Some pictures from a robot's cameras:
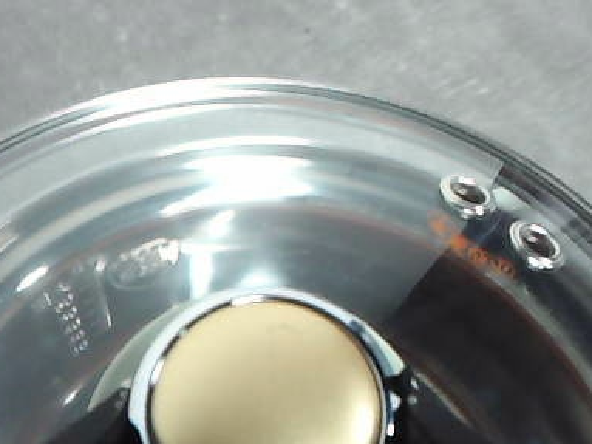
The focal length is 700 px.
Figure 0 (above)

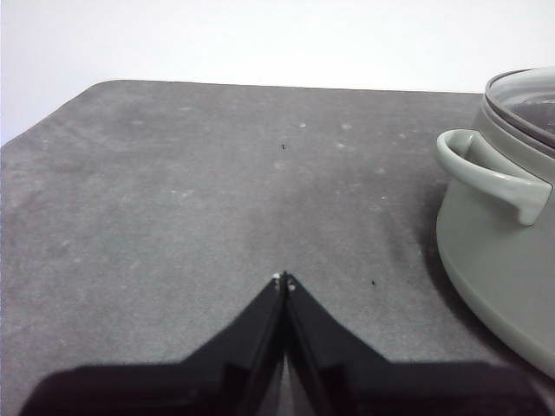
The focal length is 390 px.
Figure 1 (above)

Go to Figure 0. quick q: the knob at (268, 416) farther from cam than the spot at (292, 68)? no
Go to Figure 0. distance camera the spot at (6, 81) Seen from the camera, the spot at (6, 81) lies at a depth of 0.434 m.
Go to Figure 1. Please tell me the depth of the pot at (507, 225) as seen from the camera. The depth of the pot at (507, 225) is 0.218 m.
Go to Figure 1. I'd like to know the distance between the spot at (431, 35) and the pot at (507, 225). The segment joining the spot at (431, 35) and the pot at (507, 225) has a length of 0.570 m.
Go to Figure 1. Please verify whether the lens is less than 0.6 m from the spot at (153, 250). yes
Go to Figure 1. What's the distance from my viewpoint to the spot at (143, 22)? The spot at (143, 22) appears at a camera distance of 0.670 m.
